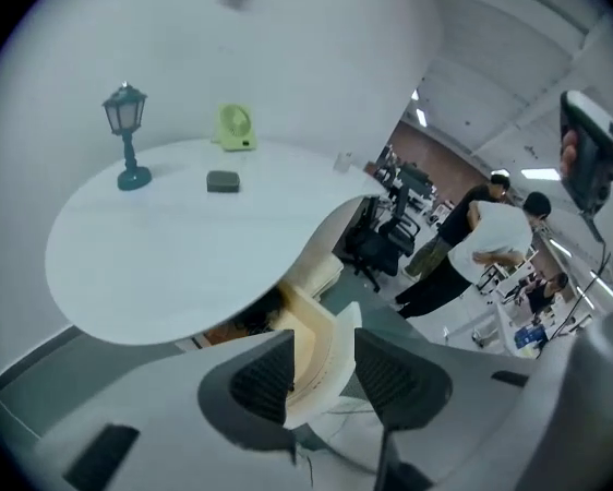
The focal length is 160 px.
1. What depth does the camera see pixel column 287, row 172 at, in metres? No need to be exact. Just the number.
0.52
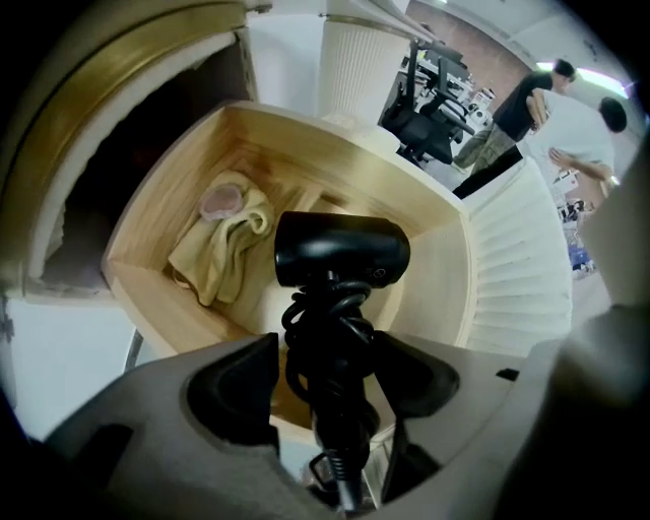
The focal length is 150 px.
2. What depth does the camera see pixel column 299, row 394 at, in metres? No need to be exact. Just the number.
0.09
